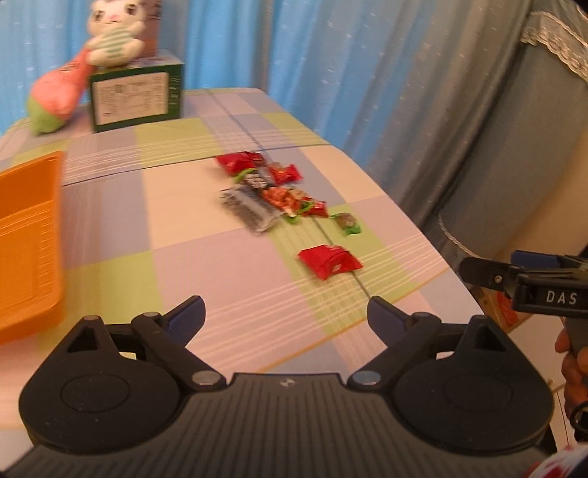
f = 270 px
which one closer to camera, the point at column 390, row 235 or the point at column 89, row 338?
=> the point at column 89, row 338
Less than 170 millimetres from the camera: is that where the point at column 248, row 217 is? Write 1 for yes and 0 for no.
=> 0
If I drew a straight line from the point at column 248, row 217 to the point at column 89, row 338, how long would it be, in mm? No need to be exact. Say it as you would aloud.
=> two hundred seventy-nine millimetres
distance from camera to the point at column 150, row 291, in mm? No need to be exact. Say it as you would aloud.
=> two hundred fifty-seven millimetres
